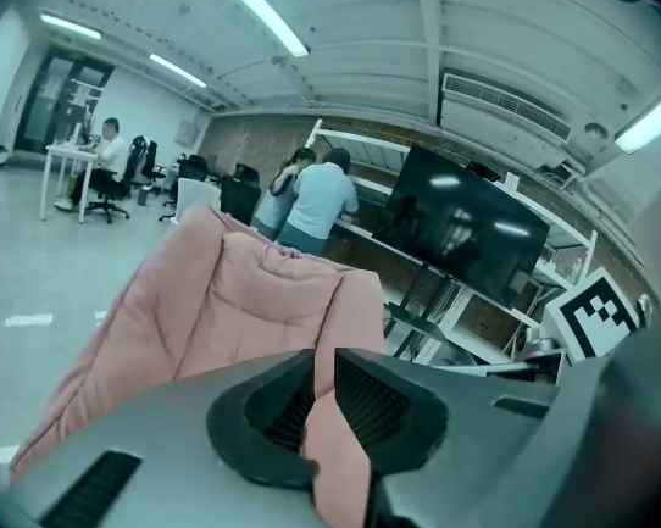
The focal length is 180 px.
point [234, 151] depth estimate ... 3.18 meters
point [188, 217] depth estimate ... 0.39 meters
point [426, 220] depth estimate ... 1.11 meters
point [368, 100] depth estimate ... 2.13 meters
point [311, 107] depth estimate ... 2.43 meters
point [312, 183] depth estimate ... 1.29 meters
